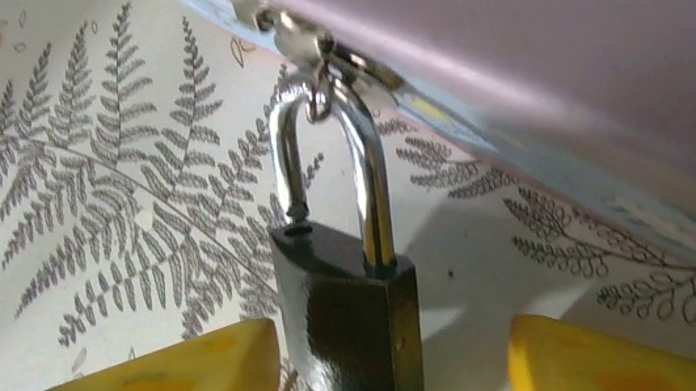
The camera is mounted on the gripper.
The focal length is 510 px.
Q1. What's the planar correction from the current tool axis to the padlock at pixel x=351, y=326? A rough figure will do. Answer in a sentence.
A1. The lateral and vertical move bringing the gripper in line with the padlock at pixel x=351, y=326 is 1 cm left and 1 cm up.

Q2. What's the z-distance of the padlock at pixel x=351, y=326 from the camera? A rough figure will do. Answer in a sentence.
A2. Measured from the camera, the padlock at pixel x=351, y=326 is 8 cm away.

